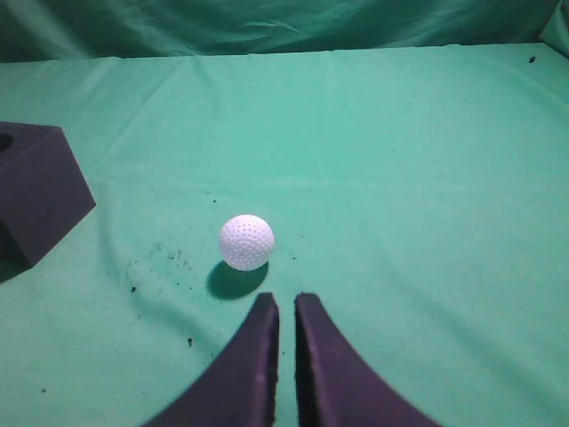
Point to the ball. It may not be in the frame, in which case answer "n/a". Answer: (245, 242)
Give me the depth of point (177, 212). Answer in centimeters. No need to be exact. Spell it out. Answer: thirty-eight centimetres
